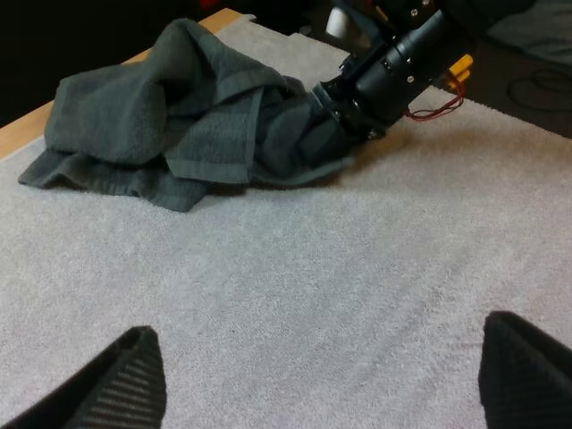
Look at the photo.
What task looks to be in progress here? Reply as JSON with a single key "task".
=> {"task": "manipulating a dark grey cloth on a table, possibly folding or moving it"}
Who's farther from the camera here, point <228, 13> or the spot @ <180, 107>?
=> point <228, 13>
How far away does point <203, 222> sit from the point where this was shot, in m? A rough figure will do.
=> 0.52
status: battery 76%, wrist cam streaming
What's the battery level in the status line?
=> The battery is at 76%.
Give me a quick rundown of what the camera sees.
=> A black robot arm reaches to a crumpled dark grey cloth on a table with a light grey fabric-like cover, with two blurry dark gripper fingers at the bottom corners.
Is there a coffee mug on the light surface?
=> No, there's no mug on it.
